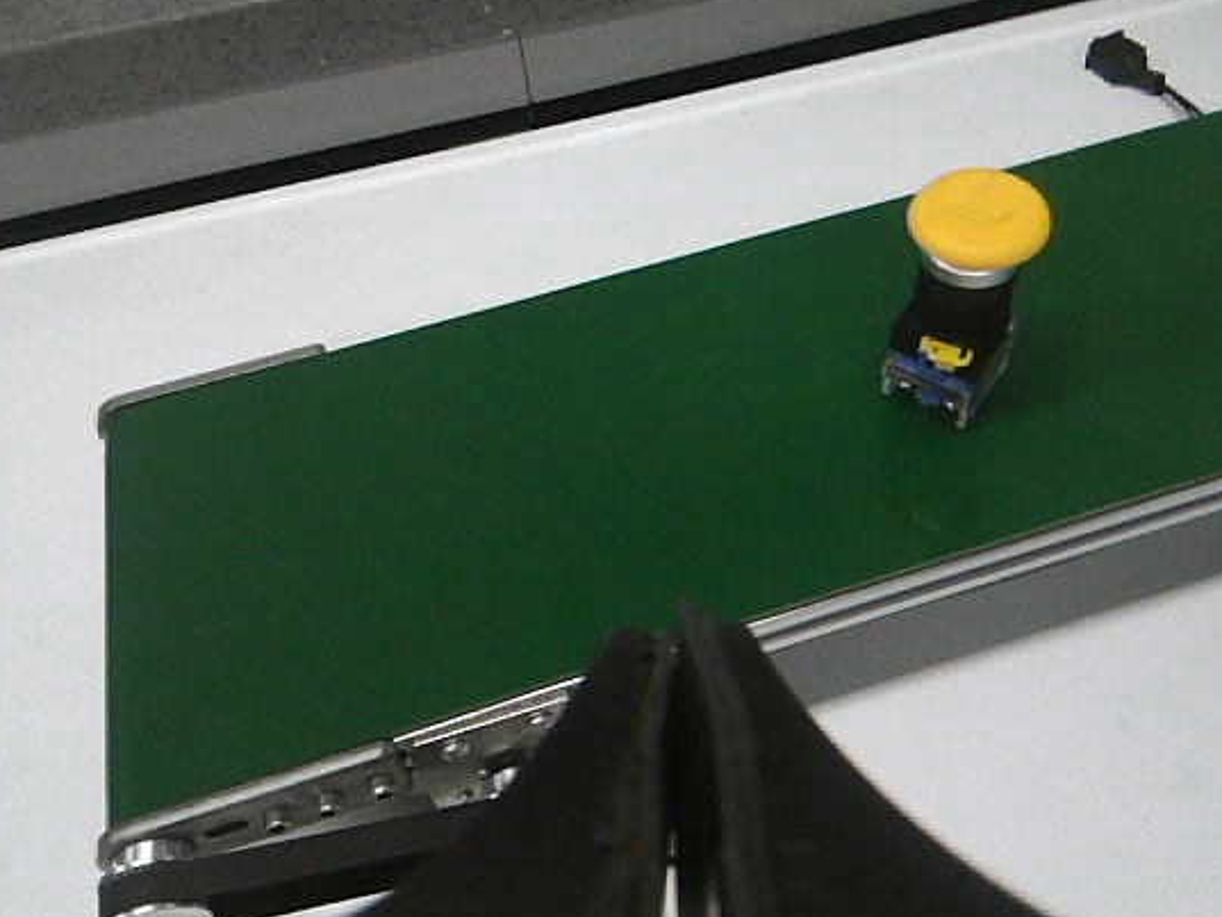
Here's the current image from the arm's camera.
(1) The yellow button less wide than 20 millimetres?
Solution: no
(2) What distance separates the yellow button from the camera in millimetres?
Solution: 291
